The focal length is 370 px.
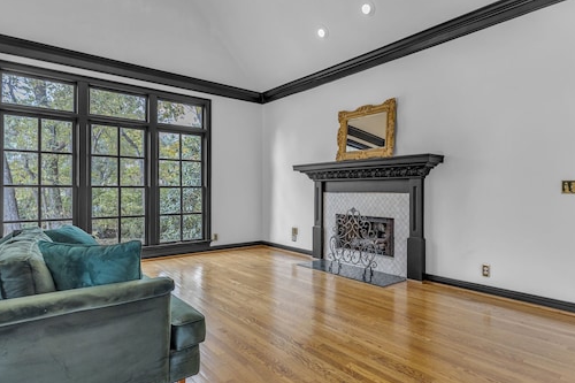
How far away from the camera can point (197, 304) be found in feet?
11.3

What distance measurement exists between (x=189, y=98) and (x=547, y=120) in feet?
16.6

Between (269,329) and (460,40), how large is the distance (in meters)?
3.57

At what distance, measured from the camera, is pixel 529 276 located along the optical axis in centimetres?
329

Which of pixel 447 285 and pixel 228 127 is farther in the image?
pixel 228 127

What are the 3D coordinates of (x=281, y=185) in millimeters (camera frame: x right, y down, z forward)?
(-101, -96, 6664)

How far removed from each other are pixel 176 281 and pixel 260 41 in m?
3.92

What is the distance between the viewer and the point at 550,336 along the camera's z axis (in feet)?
8.25

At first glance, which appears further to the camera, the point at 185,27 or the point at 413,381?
the point at 185,27

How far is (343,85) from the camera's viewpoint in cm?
547

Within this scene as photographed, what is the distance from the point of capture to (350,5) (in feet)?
15.0

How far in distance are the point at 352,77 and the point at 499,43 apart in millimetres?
2075

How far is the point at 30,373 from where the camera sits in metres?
1.38

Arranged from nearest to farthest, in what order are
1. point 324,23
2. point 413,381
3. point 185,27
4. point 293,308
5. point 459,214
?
1. point 413,381
2. point 293,308
3. point 459,214
4. point 324,23
5. point 185,27

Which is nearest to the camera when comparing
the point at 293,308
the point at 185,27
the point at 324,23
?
the point at 293,308

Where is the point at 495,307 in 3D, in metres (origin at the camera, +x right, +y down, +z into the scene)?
(1.91, 1.06, 3.18)

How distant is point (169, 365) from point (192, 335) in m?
0.16

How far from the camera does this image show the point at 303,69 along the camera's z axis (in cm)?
595

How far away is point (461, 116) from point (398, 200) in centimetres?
119

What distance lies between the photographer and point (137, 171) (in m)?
5.77

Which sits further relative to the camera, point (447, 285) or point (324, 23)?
point (324, 23)

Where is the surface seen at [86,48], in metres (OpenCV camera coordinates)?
(-2.68, -1.90, 5.23)

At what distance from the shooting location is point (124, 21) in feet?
18.1
